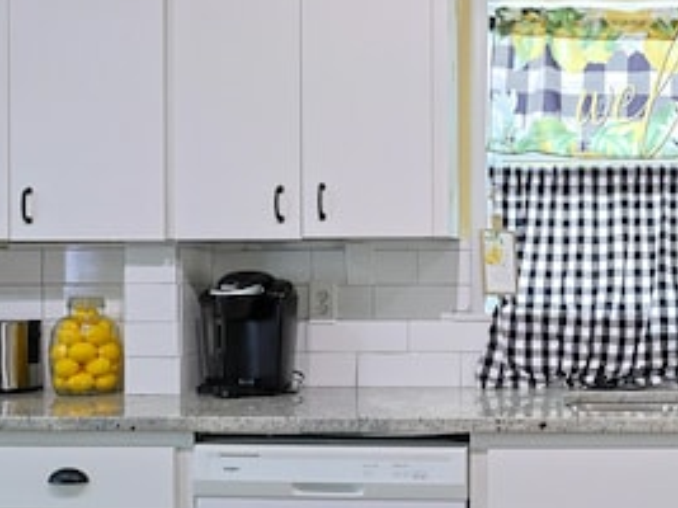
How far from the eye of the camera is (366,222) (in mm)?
2894

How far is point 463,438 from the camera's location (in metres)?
2.40

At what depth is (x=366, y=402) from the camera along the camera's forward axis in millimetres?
2732

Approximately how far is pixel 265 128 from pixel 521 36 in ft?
2.81

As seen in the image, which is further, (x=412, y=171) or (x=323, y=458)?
(x=412, y=171)

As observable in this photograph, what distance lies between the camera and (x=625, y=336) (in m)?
3.08

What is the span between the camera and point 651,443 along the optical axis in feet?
7.52

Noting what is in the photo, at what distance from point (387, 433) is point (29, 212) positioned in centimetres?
122

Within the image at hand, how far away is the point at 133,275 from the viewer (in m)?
3.12

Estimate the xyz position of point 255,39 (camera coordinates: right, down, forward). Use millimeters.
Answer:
(-205, -549, 2957)

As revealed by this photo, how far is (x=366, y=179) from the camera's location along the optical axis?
114 inches

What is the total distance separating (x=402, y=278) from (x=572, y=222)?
53 centimetres

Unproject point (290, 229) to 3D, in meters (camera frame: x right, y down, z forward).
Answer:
(-0.12, -0.06, 2.92)

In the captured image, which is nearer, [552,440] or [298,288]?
[552,440]

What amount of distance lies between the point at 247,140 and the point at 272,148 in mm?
69

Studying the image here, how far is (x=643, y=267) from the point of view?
3110 mm

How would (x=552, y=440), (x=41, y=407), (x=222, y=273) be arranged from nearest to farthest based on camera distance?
(x=552, y=440) < (x=41, y=407) < (x=222, y=273)

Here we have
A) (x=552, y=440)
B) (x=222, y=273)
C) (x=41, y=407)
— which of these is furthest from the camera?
(x=222, y=273)

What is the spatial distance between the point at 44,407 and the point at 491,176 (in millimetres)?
1380

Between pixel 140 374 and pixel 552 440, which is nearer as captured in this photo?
pixel 552 440

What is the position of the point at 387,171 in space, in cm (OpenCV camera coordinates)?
(13, -21, 288)

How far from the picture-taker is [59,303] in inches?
133

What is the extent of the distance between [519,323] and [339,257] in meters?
0.57
